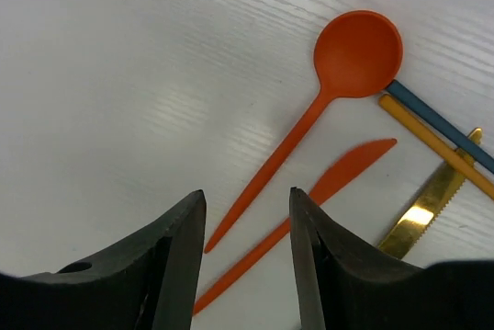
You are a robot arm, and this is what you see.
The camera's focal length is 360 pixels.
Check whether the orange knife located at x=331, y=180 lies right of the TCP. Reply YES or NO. YES
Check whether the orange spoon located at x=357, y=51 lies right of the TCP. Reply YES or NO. YES
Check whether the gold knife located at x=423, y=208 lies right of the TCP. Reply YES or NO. YES
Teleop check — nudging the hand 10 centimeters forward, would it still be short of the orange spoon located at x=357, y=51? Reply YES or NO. NO
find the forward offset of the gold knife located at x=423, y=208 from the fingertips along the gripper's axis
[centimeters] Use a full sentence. Only counting the approach direction, the gold knife located at x=423, y=208 is forward of the fingertip plane by 2.1 centimeters.
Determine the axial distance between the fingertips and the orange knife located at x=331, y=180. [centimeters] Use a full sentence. The along-axis distance from the fingertips to the orange knife located at x=331, y=180 works out to 3.7 centimeters.
